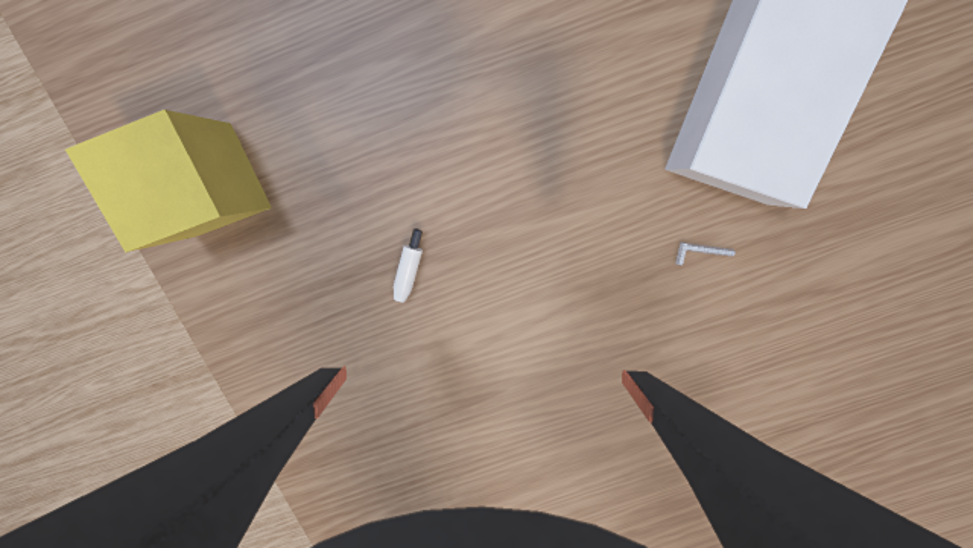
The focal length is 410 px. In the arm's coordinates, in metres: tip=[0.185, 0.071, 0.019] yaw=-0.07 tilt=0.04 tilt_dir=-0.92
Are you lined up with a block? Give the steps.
Block: pixel (169, 178)
Going straight down, the gripper lands at: (481, 295)
Offset right in the image ≈ -0.137 m
Offset up in the image ≈ 0.066 m
Image right, in the arm's axes = (cos(yaw), sin(yaw)) = (cos(-0.07), sin(-0.07)) = (0.998, -0.070)
Image up, in the arm's axes = (-sin(yaw), cos(yaw)) = (0.070, 0.998)
Move = offset right × image right + offset up × image up = -0.137 × (0.998, -0.070) + 0.066 × (0.070, 0.998) = (-0.132, 0.075) m
Target = tip + move = (0.185, 0.071) + (-0.132, 0.075) = (0.053, 0.146) m
Length of the move = √((-0.132)² + 0.075²) = 0.152 m
Lined up (within 0.02 m)? 0.152 ≥ 0.02, so no
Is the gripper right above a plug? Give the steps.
Plug: pixel (408, 267)
Going straight down, the gripper lands at: (481, 295)
Offset right in the image ≈ -0.041 m
Offset up in the image ≈ 0.019 m
Image right, in the arm's axes = (cos(yaw), sin(yaw)) = (cos(-0.07), sin(-0.07)) = (0.998, -0.070)
Image up, in the arm's axes = (-sin(yaw), cos(yaw)) = (0.070, 0.998)
Move = offset right × image right + offset up × image up = -0.041 × (0.998, -0.070) + 0.019 × (0.070, 0.998) = (-0.040, 0.022) m
Target = tip + move = (0.185, 0.071) + (-0.040, 0.022) = (0.145, 0.093) m
Length of the move = √((-0.040)² + 0.022²) = 0.046 m
Lined up (within 0.02 m)? 0.046 ≥ 0.02, so no
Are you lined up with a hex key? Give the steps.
Hex key: pixel (701, 250)
Going straight down, the gripper lands at: (481, 295)
Offset right in the image ≈ 0.126 m
Offset up in the image ≈ 0.029 m
Image right, in the arm's axes = (cos(yaw), sin(yaw)) = (cos(-0.07), sin(-0.07)) = (0.998, -0.070)
Image up, in the arm's axes = (-sin(yaw), cos(yaw)) = (0.070, 0.998)
Move = offset right × image right + offset up × image up = 0.126 × (0.998, -0.070) + 0.029 × (0.070, 0.998) = (0.128, 0.020) m
Target = tip + move = (0.185, 0.071) + (0.128, 0.020) = (0.313, 0.091) m
Length of the move = √(0.128² + 0.020²) = 0.130 m
Lined up (within 0.02 m)? 0.130 ≥ 0.02, so no
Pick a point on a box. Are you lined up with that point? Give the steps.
Box: pixel (780, 95)
Going straight down, the gripper lands at: (481, 295)
Offset right in the image ≈ 0.140 m
Offset up in the image ≈ 0.108 m
Image right, in the arm's axes = (cos(yaw), sin(yaw)) = (cos(-0.07), sin(-0.07)) = (0.998, -0.070)
Image up, in the arm's axes = (-sin(yaw), cos(yaw)) = (0.070, 0.998)
Move = offset right × image right + offset up × image up = 0.140 × (0.998, -0.070) + 0.108 × (0.070, 0.998) = (0.147, 0.098) m
Target = tip + move = (0.185, 0.071) + (0.147, 0.098) = (0.332, 0.169) m
Length of the move = √(0.147² + 0.098²) = 0.177 m
Lined up (within 0.02 m)? 0.177 ≥ 0.02, so no
